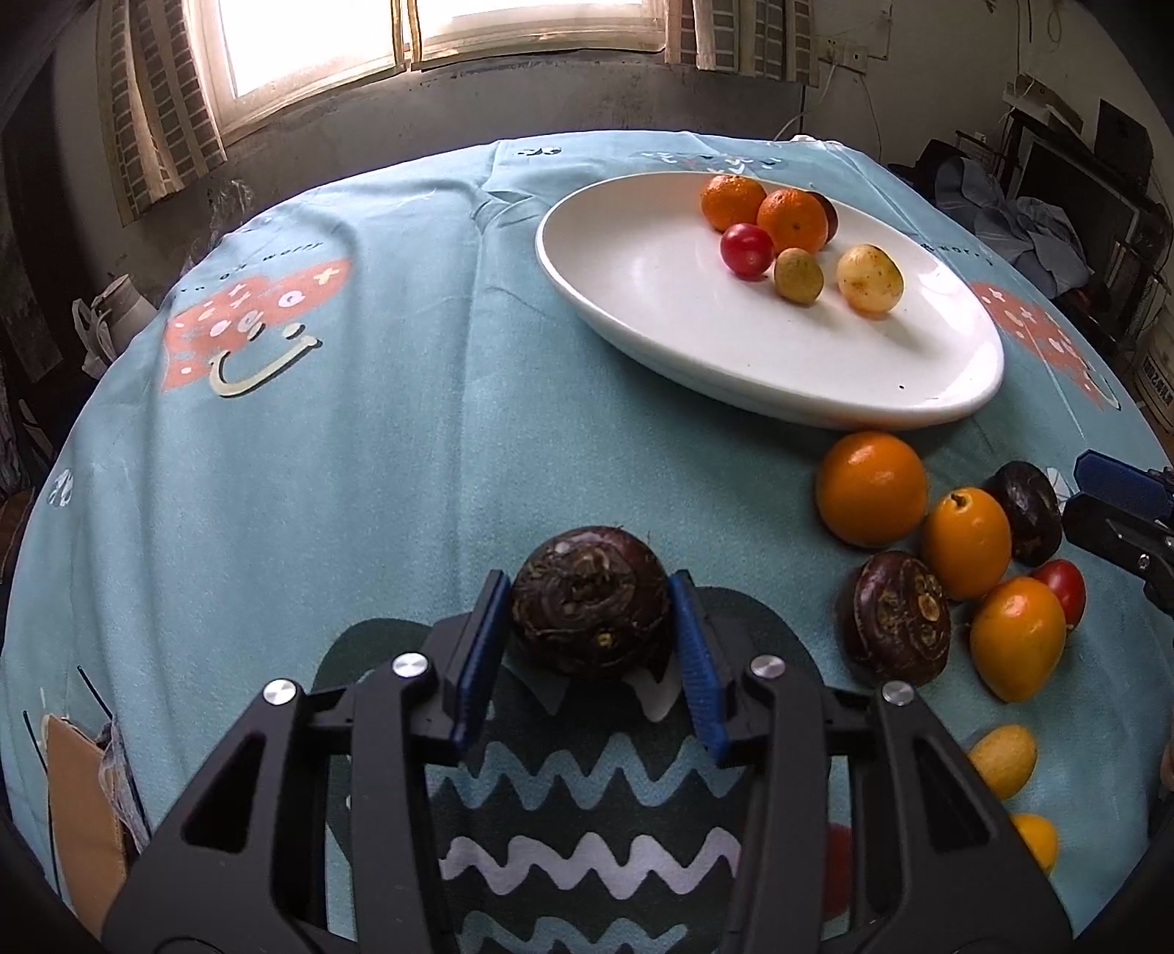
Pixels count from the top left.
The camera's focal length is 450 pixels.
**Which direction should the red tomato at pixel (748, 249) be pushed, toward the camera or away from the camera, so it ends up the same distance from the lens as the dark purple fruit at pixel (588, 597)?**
toward the camera

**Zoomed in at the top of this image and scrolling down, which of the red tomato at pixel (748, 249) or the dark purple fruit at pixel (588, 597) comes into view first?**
the red tomato

